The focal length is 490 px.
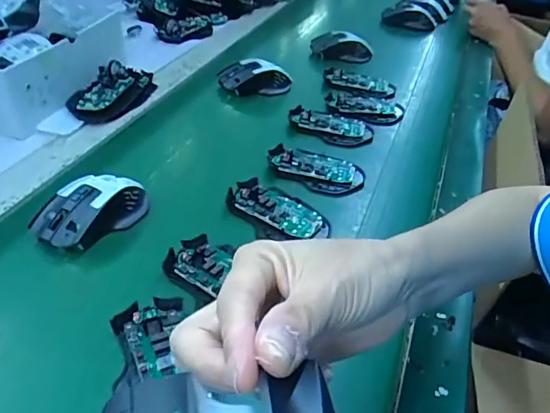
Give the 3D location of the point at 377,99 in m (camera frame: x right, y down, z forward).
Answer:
(0.158, -0.164, 0.747)

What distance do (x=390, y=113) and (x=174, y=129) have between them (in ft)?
1.035

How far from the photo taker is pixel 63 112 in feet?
2.158

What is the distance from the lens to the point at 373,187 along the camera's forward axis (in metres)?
0.582

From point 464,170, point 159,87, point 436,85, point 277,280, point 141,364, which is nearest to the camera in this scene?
point 277,280

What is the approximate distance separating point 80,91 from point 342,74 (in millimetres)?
392

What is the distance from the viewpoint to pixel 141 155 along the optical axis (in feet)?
2.250

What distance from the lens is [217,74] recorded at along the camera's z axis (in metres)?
0.769

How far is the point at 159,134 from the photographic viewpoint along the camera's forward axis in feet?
2.277

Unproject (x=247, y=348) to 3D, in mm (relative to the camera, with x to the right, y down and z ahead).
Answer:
(-9, 47, 162)

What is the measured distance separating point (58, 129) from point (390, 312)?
0.525 metres

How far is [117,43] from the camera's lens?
2.491ft

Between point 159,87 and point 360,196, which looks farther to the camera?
point 159,87

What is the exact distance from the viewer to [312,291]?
200 mm

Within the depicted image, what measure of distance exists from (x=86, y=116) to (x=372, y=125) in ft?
1.255

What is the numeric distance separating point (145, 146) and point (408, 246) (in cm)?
51.2

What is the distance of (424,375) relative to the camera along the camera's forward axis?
0.386m

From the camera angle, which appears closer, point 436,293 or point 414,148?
point 436,293

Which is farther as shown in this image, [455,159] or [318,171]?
[455,159]

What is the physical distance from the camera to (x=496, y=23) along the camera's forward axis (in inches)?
39.29

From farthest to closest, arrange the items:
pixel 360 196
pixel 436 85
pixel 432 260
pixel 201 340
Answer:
pixel 436 85, pixel 360 196, pixel 432 260, pixel 201 340

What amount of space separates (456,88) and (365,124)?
241 mm

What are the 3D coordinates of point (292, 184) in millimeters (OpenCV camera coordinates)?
(21, -26, 569)
